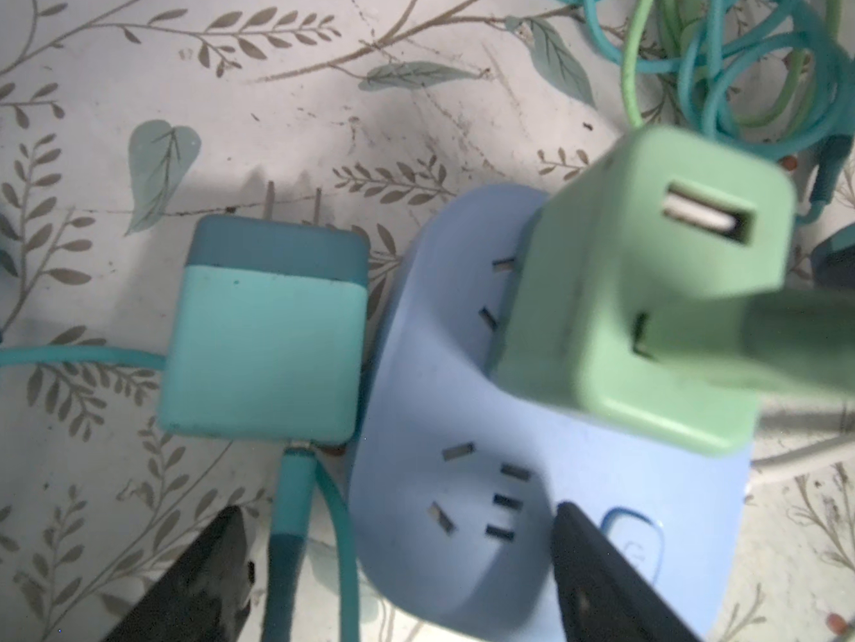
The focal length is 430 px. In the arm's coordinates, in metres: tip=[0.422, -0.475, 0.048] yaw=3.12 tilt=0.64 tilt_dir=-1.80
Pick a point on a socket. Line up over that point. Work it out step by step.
Socket: pixel (567, 459)
Spot straight below the gripper: (392, 532)
Error right in the image ≈ 0.041 m
Error up in the image ≈ 0.013 m
Image right, in the arm's axes = (cos(yaw), sin(yaw)) = (cos(3.12), sin(3.12)) = (-1.000, 0.022)
Image up, in the arm's axes = (-sin(yaw), cos(yaw)) = (-0.022, -1.000)
Move = error right · image right + error up · image up = 0.041 · (-1.000, 0.022) + 0.013 · (-0.022, -1.000) = (-0.041, -0.012) m
Target = tip + move = (0.422, -0.475) + (-0.041, -0.012) = (0.381, -0.487) m
Length of the move = √((-0.041)² + (-0.012)²) = 0.043 m
Lined up already (within 0.02 m)? 0.043 ≥ 0.02, so no
